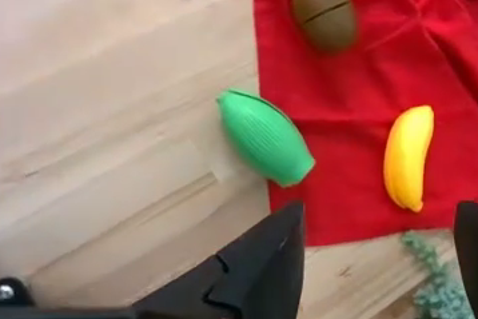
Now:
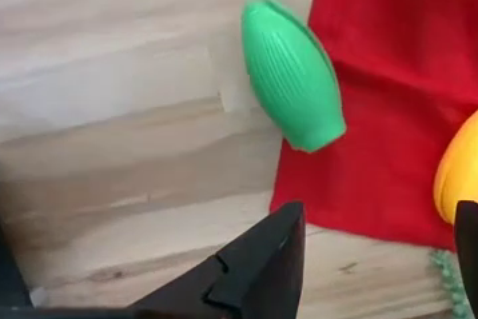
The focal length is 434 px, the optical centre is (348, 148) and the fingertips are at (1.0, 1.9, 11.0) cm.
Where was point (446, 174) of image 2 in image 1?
[391, 172]
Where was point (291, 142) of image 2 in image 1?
[280, 181]
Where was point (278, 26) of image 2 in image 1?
[247, 103]
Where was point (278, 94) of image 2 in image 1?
[261, 149]
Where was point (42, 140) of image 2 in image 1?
[74, 255]
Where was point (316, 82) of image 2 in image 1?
[285, 133]
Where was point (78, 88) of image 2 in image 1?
[96, 202]
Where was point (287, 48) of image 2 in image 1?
[259, 115]
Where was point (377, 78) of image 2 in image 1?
[321, 122]
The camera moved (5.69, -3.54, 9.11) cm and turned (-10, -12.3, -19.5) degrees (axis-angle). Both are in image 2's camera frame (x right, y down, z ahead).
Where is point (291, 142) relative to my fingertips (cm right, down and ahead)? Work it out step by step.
Same point in image 1: (280, 181)
Lens distortion: small
Without the rotation = (280, 181) rotated by (10, 12.3, 19.5) degrees = (378, 98)
Parallax in x = 378 - 291 = 87 px
Pixels from centre = 378 - 348 = 30 px
Depth = (focal length * move right - pixels from centre * move ahead) / parallax = (434 * 5.69 - 30 * 9.11) / 87 = (2469.46 - 273.3) / 87 = 2196.16 / 87 = 25.2 cm
Right of the camera = (x - centre x) * depth / focal length = (291 - 348) * 25.2 / 434 = -3.3 cm
Down from the camera = (y - centre y) * depth / focal length = (142 - 148) * 25.2 / 434 = -0.3 cm
From the fingertips = (right, down, depth) - fingertips = (-3.3, -0.3, 25.2) - (1.0, 1.9, 11.0) = (-4.3, -2.2, 14.2) cm
If I closed now, would that point be between the fingertips? no
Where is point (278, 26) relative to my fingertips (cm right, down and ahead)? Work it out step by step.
Same point in image 1: (247, 103)
Lens distortion: small
Without the rotation = (247, 103) rotated by (10, 12.3, 19.5) degrees = (372, 11)
Parallax in x = 372 - 278 = 94 px
Pixels from centre = 372 - 348 = 24 px
Depth = (focal length * move right - pixels from centre * move ahead) / parallax = (434 * 5.69 - 24 * 9.11) / 94 = (2469.46 - 218.64) / 94 = 2250.82 / 94 = 23.9 cm
Right of the camera = (x - centre x) * depth / focal length = (278 - 348) * 23.9 / 434 = -3.9 cm
Down from the camera = (y - centre y) * depth / focal length = (26 - 148) * 23.9 / 434 = -6.7 cm
From the fingertips = (right, down, depth) - fingertips = (-3.9, -6.7, 23.9) - (1.0, 1.9, 11.0) = (-4.9, -8.6, 12.9) cm
If I closed now, would that point be between the fingertips? no
